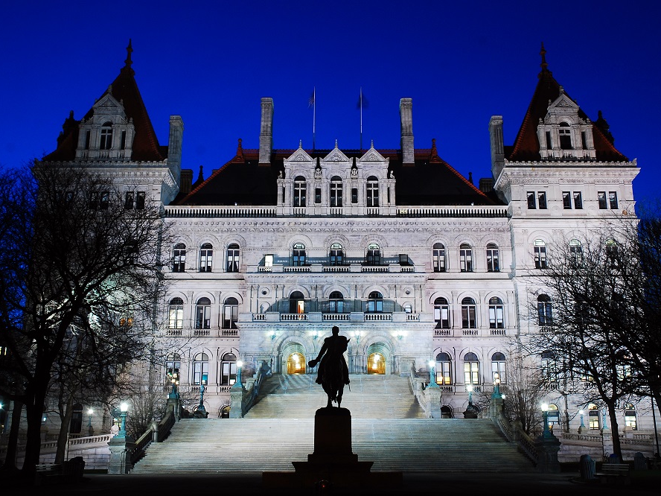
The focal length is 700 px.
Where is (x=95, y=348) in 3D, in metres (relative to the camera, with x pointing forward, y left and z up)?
(25.86, 8.63, -3.71)

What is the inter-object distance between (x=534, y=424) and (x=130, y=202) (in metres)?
31.8

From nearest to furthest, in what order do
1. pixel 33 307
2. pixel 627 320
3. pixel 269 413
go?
pixel 33 307 < pixel 627 320 < pixel 269 413

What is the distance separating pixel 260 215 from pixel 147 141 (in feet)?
35.9

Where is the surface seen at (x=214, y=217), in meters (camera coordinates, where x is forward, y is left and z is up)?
(53.74, 8.92, 2.37)

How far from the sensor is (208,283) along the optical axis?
53154 millimetres

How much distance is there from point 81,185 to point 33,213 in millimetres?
3910

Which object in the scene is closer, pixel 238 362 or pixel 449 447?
pixel 449 447

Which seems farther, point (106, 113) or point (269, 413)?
point (106, 113)

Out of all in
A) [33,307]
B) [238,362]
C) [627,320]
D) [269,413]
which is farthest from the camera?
[238,362]

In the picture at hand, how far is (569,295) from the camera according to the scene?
133 ft

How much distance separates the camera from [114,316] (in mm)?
31894

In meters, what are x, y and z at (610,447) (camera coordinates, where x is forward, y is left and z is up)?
(39.24, -15.74, -11.22)

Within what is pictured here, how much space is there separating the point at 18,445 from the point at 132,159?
2266 cm

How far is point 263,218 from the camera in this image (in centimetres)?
5329

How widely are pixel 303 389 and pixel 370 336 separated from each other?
268 inches

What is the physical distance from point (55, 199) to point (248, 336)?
22150 millimetres

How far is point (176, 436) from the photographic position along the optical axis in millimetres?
35070

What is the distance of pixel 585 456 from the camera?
2524cm

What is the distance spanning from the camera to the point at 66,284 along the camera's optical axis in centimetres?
2630

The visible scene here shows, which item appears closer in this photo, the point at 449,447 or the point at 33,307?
the point at 33,307

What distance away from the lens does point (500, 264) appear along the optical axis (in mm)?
53058

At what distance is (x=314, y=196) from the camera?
54.1 m
